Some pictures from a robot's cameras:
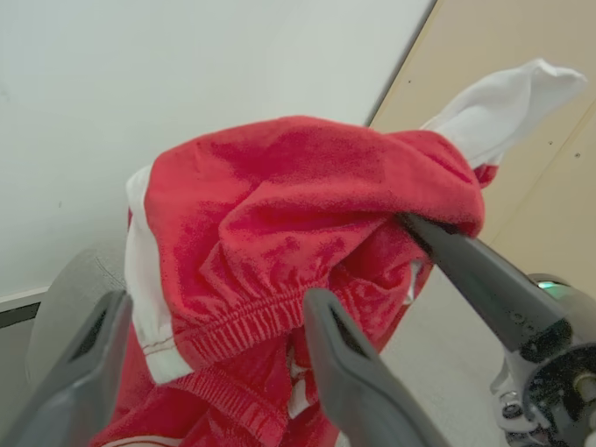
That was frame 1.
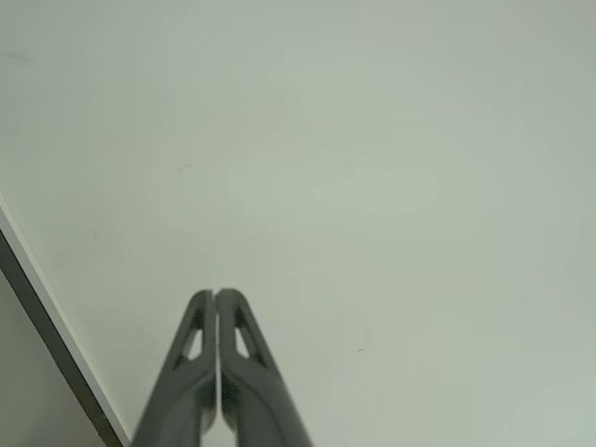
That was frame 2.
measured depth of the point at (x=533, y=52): 23.9 inches
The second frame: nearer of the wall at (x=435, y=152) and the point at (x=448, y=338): the wall at (x=435, y=152)
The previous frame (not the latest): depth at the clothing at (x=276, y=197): 6.9 inches
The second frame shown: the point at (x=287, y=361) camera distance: 31.1 inches
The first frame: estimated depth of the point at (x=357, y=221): 7.6 inches
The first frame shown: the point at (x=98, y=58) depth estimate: 24.3 inches
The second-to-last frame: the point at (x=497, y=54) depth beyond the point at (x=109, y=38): 20.6 inches
